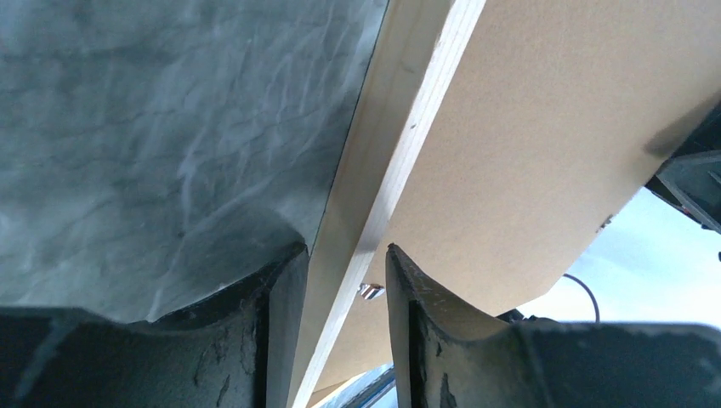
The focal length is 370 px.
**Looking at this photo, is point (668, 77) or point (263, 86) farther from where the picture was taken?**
Point (668, 77)

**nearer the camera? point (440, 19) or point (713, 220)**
Point (440, 19)

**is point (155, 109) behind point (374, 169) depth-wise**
Nope

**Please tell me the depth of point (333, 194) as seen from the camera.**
About 14.0 centimeters

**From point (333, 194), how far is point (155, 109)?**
About 7.3 centimeters

